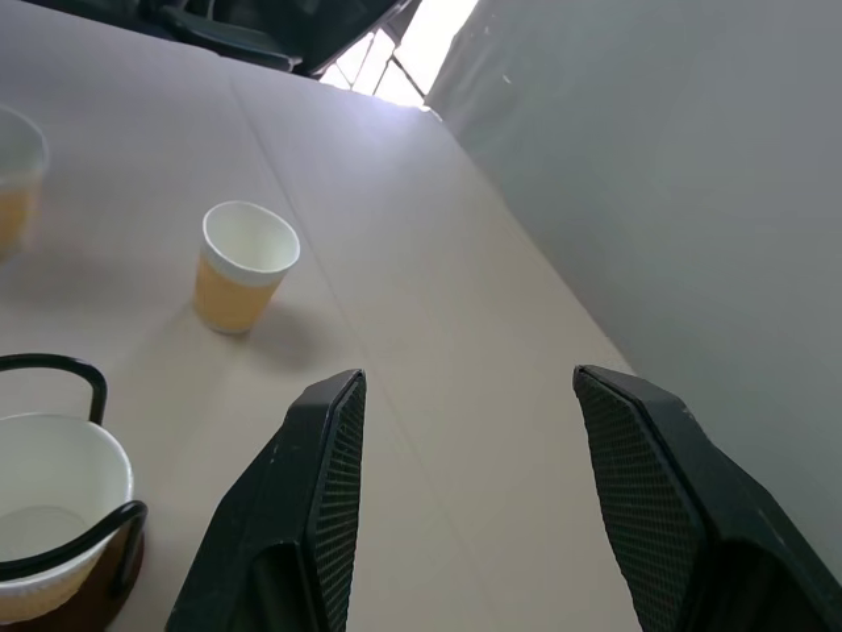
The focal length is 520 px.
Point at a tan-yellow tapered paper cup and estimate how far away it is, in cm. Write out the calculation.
Position in the image: (250, 246)
Opposite edges: (199, 315), (269, 211)
Span in the image = sqrt((269 - 199)^2 + (315 - 211)^2) = 125 px
Physical span: about 10.0 cm
Depth = focal length * physical span / span in the image = 520 * 10.0 / 125 = 41.6 cm
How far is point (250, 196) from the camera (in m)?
0.55
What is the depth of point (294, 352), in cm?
44.4
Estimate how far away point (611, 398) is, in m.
0.09
